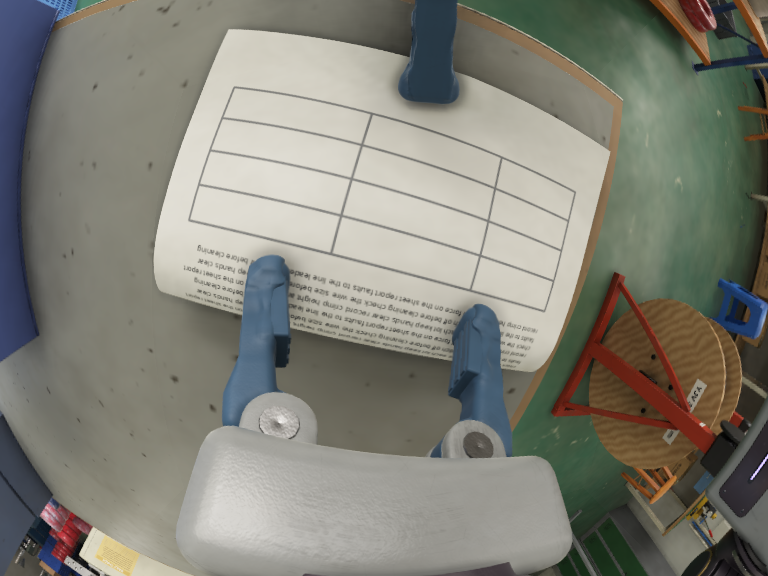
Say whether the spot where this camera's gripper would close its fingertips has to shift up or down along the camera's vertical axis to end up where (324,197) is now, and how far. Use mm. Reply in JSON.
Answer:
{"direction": "up", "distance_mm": 42}

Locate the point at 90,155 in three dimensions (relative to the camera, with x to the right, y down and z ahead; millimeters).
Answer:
(-187, -85, 108)

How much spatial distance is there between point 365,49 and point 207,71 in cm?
8.6

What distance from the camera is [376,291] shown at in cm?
12.5

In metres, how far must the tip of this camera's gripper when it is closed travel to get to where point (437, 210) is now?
0.046

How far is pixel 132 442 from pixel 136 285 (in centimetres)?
16.9

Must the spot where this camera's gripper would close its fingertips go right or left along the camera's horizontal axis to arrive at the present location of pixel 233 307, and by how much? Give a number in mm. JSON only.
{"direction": "left", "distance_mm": 66}

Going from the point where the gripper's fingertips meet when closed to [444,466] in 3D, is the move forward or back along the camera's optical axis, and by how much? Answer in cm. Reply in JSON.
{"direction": "back", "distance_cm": 7.7}

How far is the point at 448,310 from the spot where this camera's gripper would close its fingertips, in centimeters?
3.3

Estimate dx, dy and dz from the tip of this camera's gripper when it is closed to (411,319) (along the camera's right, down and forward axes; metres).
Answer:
(0.015, 0.009, 0.007)

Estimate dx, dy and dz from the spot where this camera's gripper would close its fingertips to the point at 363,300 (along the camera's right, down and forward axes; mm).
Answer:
(-6, 0, 2)

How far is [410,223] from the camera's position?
4.80 inches

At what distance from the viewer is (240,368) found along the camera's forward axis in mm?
68

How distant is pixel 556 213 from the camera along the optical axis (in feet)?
0.424

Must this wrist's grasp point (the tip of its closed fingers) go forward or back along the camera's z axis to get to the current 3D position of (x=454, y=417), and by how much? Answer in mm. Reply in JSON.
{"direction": "forward", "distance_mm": 64}

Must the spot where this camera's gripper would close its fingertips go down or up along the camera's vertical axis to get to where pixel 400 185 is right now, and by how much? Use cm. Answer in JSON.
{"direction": "up", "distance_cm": 4.9}

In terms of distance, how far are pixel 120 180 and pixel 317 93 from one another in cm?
12.9

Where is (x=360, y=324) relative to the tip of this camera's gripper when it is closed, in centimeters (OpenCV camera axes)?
(-0.7, 1.1, 0.6)

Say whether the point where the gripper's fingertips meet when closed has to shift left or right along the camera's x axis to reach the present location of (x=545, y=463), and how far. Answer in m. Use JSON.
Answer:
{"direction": "right", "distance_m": 0.038}

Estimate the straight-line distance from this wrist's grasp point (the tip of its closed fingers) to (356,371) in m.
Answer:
0.063
